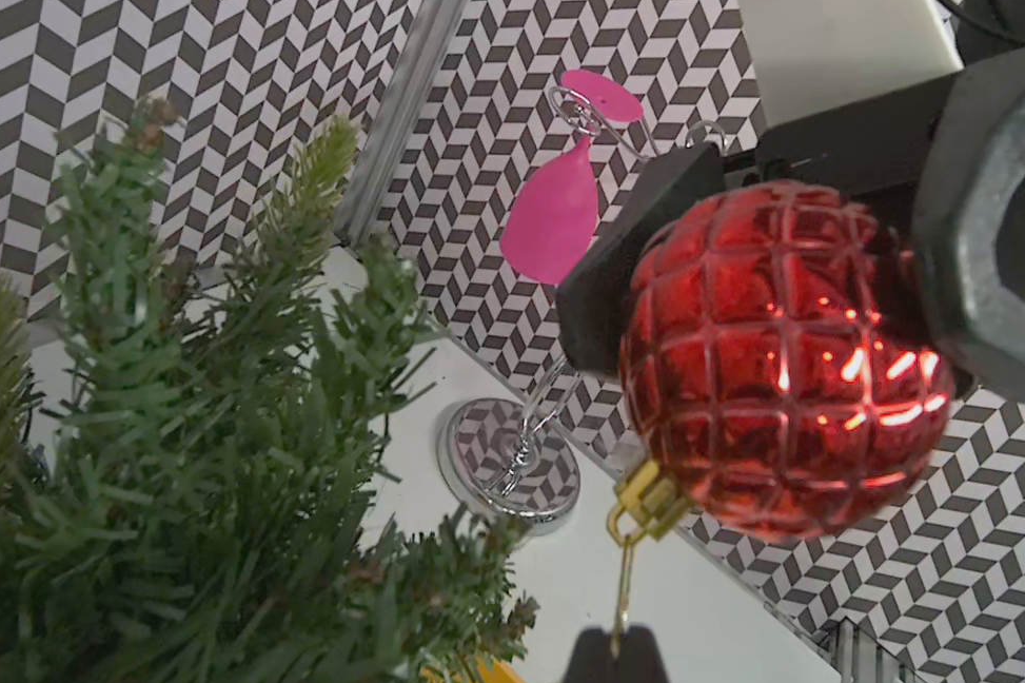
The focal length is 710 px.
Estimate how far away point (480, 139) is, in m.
0.796
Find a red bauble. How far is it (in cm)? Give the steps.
Pixel: (789, 385)
Edge pixels: (630, 416), (920, 313)
Span in the image = √((920 - 630)² + (416 - 313)²) = 308 px
Actual span ≈ 4.9 cm
Depth = focal length × actual span / span in the image = 710 × 4.9 / 308 = 11.3 cm
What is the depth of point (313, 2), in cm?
62.4
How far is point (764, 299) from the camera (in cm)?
11.1
